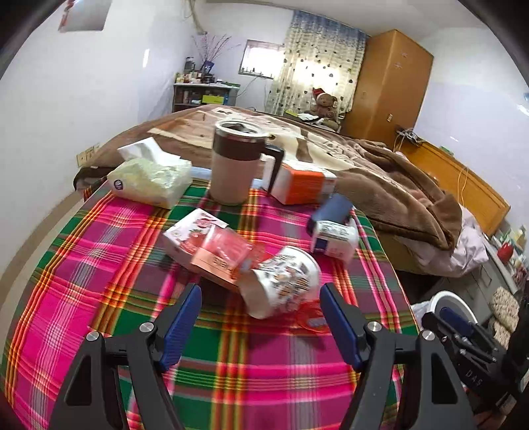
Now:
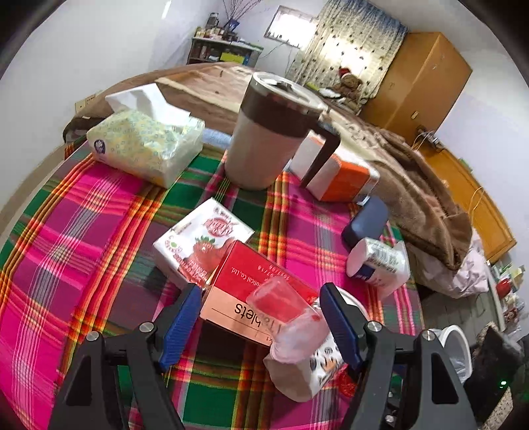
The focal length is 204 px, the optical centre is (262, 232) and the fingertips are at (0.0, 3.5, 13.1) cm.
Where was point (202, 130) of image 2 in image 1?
[190, 167]
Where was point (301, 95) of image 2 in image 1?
[251, 129]
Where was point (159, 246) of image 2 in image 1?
[167, 235]
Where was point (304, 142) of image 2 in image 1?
[266, 164]
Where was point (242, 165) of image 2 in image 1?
[220, 188]
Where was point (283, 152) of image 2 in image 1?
[245, 173]
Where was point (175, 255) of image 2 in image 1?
[177, 239]
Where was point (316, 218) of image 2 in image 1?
[283, 217]
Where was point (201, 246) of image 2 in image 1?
[194, 234]
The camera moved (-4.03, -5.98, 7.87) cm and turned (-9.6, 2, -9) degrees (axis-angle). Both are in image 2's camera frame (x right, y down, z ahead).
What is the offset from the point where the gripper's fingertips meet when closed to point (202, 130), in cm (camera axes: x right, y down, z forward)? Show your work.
Match in image 1: (190, 167)
Lens distortion: too large to triangulate
Estimated depth ≈ 22.8 cm
Right of the camera ≈ -7.6 cm
Down from the camera ≈ -13.0 cm
Offset = (right, down, depth) - fingertips = (-7.6, -13.0, 22.8) - (0.0, 3.5, 13.1) = (-7.6, -16.5, 9.7) cm
Between the fingers? no
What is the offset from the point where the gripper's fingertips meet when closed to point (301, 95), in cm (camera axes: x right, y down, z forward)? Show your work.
Match in image 1: (251, 129)
Lens distortion: too large to triangulate
Estimated depth ≈ 17.6 cm
Right of the camera ≈ 4.1 cm
Down from the camera ≈ -14.4 cm
Offset = (right, down, depth) - fingertips = (4.1, -14.4, 17.6) - (0.0, 3.5, 13.1) = (4.1, -17.9, 4.5) cm
Between the fingers? no
